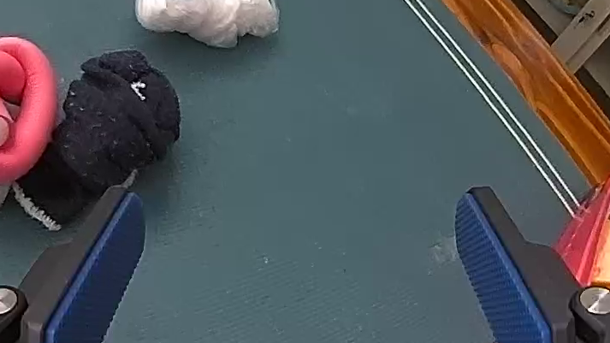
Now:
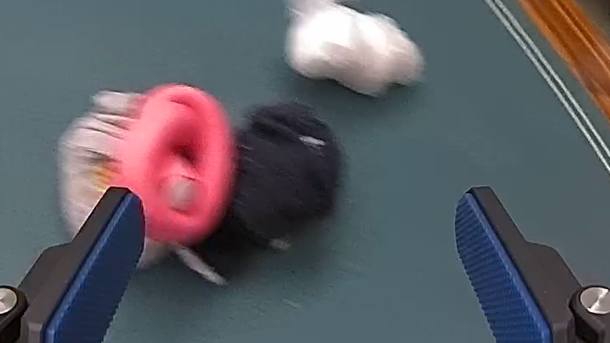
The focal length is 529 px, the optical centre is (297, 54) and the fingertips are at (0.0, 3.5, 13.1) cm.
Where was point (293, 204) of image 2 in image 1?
[115, 145]
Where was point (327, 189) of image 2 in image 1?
[152, 131]
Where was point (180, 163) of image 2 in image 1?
out of view
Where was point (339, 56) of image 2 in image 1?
[179, 7]
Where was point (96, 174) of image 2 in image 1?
out of view
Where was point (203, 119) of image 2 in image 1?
[24, 65]
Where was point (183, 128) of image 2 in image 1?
[0, 73]
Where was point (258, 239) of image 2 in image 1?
[89, 183]
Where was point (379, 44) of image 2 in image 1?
out of view
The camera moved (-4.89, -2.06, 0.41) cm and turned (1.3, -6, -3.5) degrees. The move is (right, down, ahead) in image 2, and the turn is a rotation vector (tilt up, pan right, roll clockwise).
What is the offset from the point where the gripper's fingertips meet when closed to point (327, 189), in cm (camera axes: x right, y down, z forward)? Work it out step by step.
Same point in image 1: (152, 131)
Lens distortion: small
With the camera's turn undone = (152, 131) rotated by (-1.3, 6, 3.5) degrees = (205, 134)
Disparity in x = 205 − 327 = -122 px
Pixels from centre = 205 − 297 = -92 px
Depth = (focal length × move right − pixels from centre × move ahead) / disparity = (529 × (-4.89) − (-92) × 0.41) / (-122) = (-2586.81 − (-37.72)) / (-122) = -2549.09 / (-122) = 20.9 cm
Right of the camera = (x − centre x) × depth / focal length = (327 − 297) × 20.9 / 529 = 1.2 cm
Down from the camera = (y − centre y) × depth / focal length = (189 − 54) × 20.9 / 529 = 5.3 cm
Offset = (right, down, depth) − fingertips = (1.2, 5.3, 20.9) − (0.0, 3.5, 13.1) = (1.2, 1.8, 7.8) cm
Between the fingers? no
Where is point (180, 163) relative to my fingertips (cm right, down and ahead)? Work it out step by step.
Same point in image 1: out of view, so can't triangulate
Depth ≈ 17.4 cm
Right of the camera = (x − centre x) × depth / focal length = (180 − 297) × 17.4 / 529 = -3.8 cm
Down from the camera = (y − centre y) × depth / focal length = (163 − 54) × 17.4 / 529 = 3.6 cm
Offset = (right, down, depth) − fingertips = (-3.8, 3.6, 17.4) − (0.0, 3.5, 13.1) = (-3.8, 0.1, 4.3) cm
Between the fingers? no
